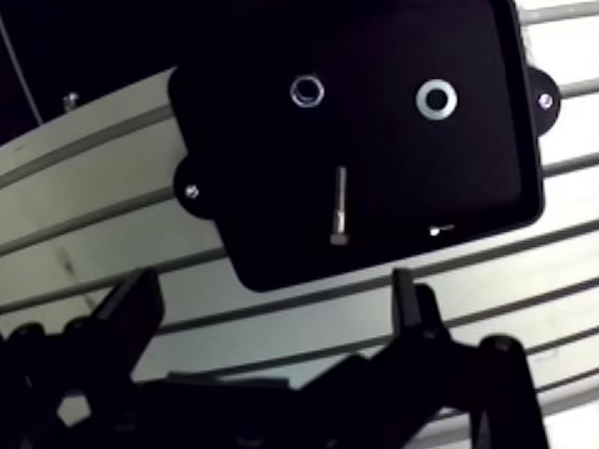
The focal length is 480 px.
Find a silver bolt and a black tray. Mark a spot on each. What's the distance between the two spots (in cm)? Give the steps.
Silver bolt: pixel (544, 100), depth ≈ 26.6 cm
Black tray: pixel (445, 186), depth ≈ 29.2 cm
Offset in the image plane ≈ 7.7 cm
Depth offset = 29.2 - 26.6 = 2.6 cm
Straight-line distance = sqrt(offset in the image plane^2 + depth offset^2) = sqrt(7.7^2 + 2.6^2) = 8.1 cm
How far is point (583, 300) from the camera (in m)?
0.343
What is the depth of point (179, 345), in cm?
34.5
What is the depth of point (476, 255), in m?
0.324
